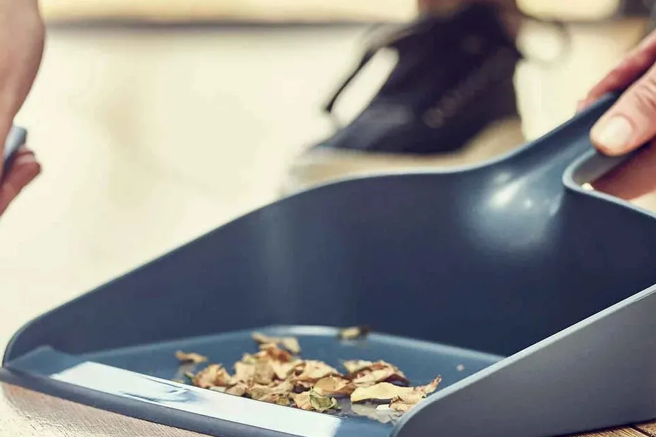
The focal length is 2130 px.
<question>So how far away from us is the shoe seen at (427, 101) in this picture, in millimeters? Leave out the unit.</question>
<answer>1286</answer>
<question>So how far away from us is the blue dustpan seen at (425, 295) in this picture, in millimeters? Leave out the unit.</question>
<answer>893</answer>
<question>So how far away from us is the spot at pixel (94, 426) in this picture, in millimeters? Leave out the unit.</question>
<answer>759</answer>
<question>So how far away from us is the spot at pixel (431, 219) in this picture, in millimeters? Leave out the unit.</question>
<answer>892</answer>
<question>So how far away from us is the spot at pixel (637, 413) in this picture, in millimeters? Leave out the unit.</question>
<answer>769</answer>
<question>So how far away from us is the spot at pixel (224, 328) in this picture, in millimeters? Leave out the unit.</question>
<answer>887</answer>
